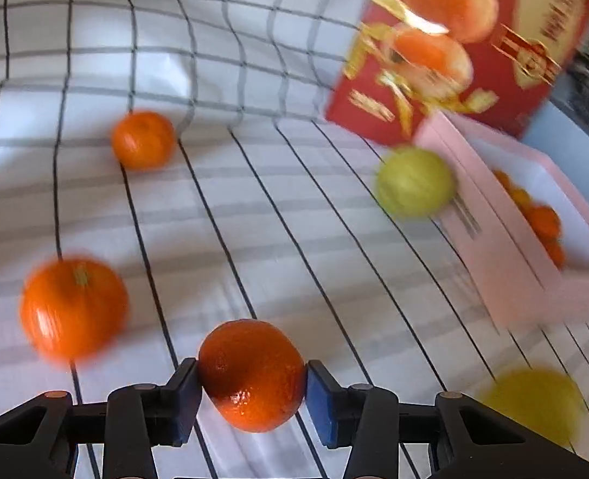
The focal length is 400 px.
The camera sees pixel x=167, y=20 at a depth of 265 millimetres.
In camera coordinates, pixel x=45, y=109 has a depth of 221 millimetres.
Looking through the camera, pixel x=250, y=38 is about 326 millimetres away.
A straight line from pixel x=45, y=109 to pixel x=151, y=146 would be 79 millimetres long.
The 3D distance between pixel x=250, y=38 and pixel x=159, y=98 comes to 113 millimetres.
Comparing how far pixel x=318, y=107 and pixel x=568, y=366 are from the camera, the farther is pixel x=318, y=107.
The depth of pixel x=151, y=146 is 242 millimetres.
